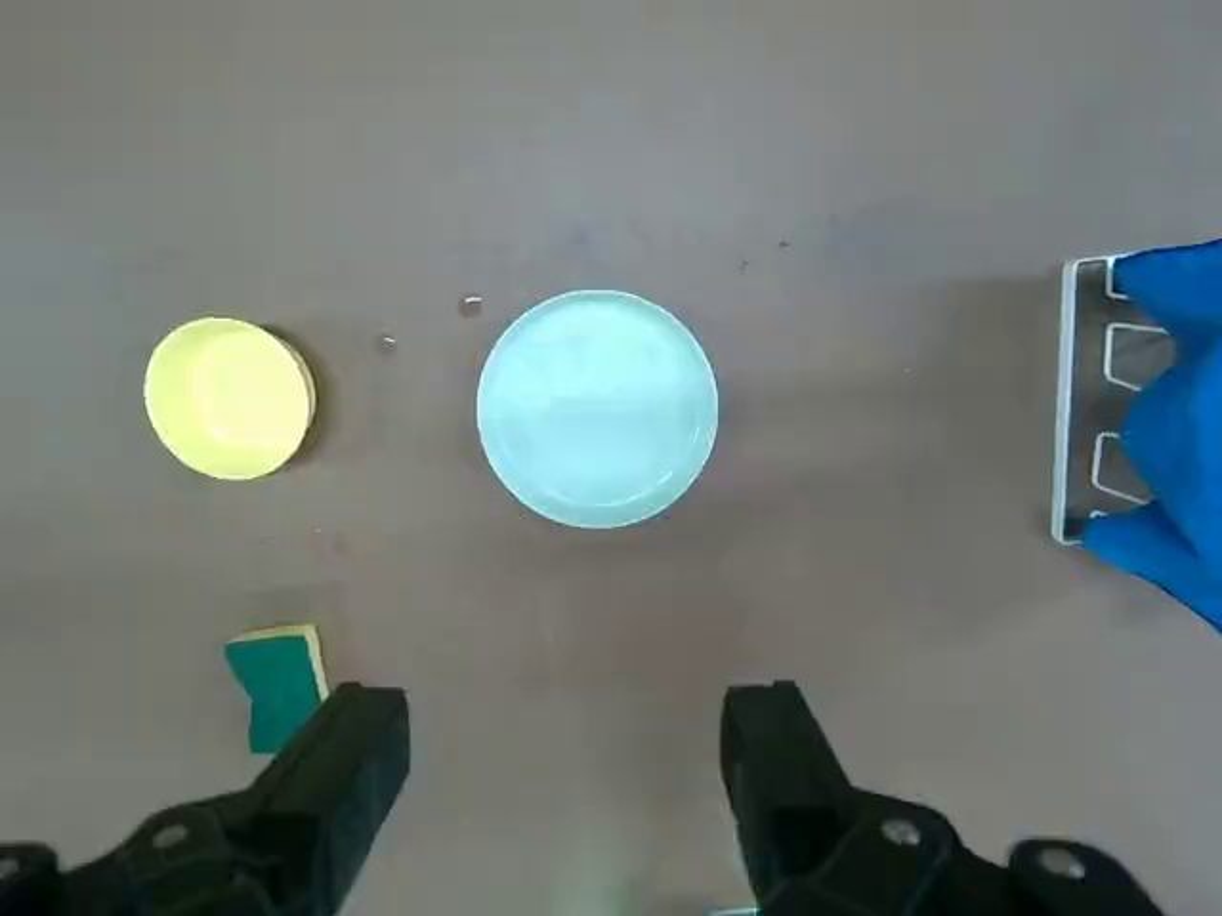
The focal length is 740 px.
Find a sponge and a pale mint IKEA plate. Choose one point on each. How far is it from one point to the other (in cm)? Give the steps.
Sponge: at (277, 659), depth ≈ 59.4 cm
Pale mint IKEA plate: at (596, 401), depth ≈ 57.7 cm
Offset across the image ≈ 33.1 cm
Depth offset = 59.4 - 57.7 = 1.7 cm
Straight-line distance = √(offset across the image² + depth offset²) = √(33.1² + 1.7²) = 33.1 cm
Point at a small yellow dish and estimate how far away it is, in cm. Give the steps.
Pixel: (226, 386)
Edge pixels: (191, 468), (261, 328)
Apparent size = √((261 - 191)² + (468 - 328)²) = 157 px
Real size ≈ 11.7 cm
Distance from the camera = focal length · real size / apparent size = 740 · 11.7 / 157 = 55.1 cm
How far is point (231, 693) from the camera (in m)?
0.636
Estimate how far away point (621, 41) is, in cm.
51.9
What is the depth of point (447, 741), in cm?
64.7
